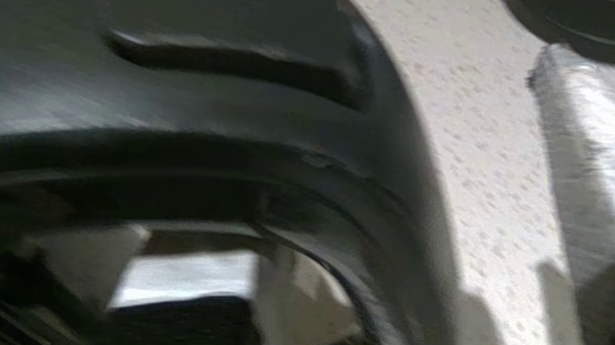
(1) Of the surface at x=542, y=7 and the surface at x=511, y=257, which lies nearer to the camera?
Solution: the surface at x=511, y=257
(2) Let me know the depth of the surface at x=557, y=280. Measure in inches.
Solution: around 11.0 inches
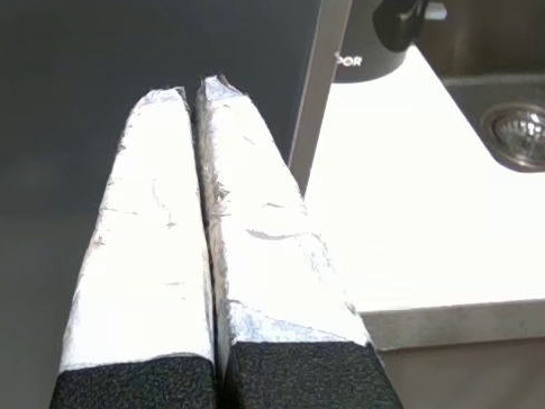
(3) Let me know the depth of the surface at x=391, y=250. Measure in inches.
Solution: around 18.7 inches
